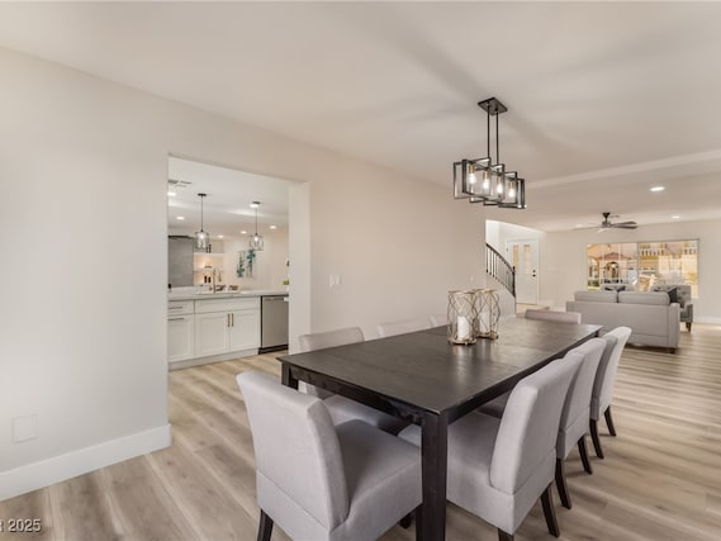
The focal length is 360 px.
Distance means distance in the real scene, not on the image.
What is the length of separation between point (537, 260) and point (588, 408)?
9.64 metres

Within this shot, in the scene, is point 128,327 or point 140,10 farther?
point 128,327

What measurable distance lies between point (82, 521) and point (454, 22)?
301 cm

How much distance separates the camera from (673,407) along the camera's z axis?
307 cm

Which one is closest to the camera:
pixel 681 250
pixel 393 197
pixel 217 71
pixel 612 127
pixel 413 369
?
pixel 413 369

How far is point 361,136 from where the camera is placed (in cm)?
319

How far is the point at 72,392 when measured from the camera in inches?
87.1

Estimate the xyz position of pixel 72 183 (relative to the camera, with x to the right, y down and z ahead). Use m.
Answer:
(-1.71, -0.52, 2.20)

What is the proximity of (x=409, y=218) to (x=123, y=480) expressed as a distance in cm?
356

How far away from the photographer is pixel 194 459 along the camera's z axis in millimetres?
2356

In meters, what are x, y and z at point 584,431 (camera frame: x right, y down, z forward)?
(1.29, 0.92, 2.00)

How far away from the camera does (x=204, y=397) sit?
11.3 ft

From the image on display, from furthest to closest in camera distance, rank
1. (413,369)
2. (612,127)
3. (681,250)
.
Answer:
(681,250) > (612,127) > (413,369)

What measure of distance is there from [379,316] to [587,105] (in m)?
2.67

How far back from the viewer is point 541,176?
4468 millimetres

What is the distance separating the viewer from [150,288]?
8.15 ft

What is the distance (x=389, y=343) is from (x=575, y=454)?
149 cm

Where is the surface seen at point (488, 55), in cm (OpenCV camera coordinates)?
(71, -119, 195)

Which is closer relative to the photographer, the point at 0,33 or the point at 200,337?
the point at 0,33

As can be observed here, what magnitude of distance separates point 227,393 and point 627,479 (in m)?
3.22

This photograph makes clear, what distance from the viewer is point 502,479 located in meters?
1.28

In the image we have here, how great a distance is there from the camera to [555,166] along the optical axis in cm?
404
